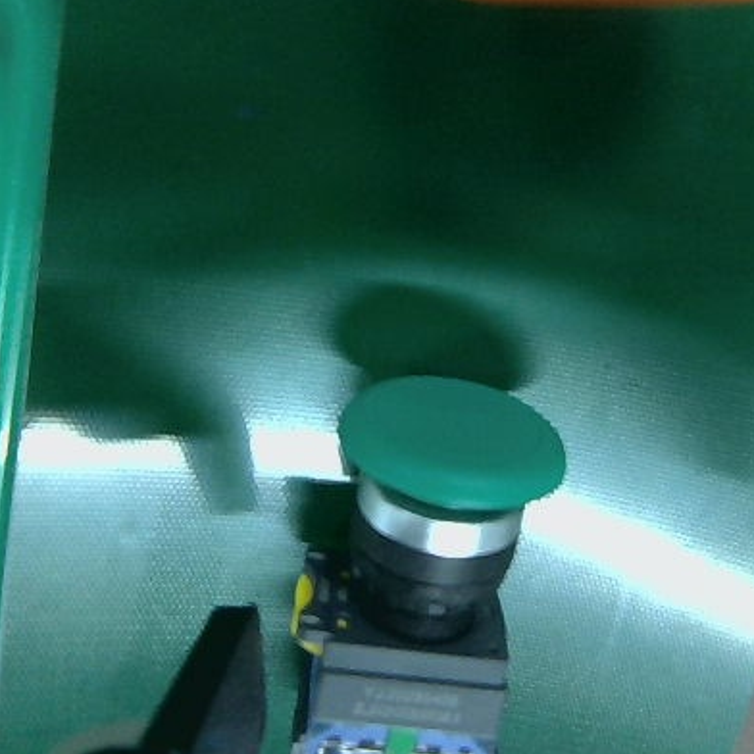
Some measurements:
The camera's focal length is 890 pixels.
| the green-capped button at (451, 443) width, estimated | 4 centimetres |
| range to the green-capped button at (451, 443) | 14 centimetres |
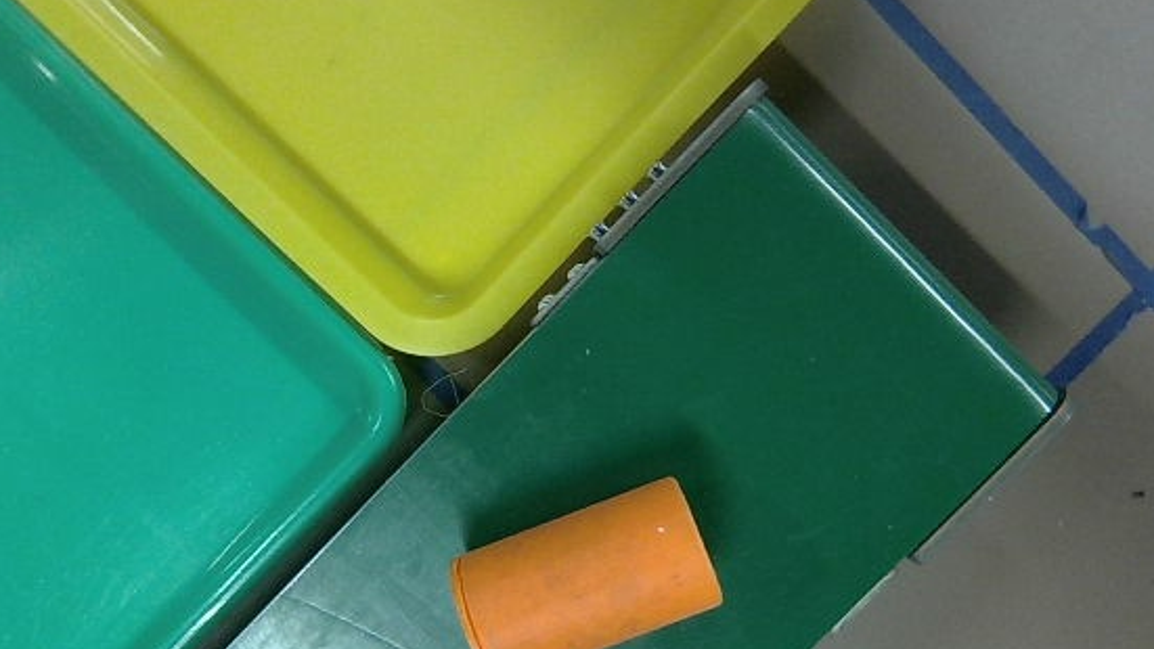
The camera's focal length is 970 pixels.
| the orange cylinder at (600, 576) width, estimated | 4 centimetres |
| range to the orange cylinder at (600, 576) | 31 centimetres |
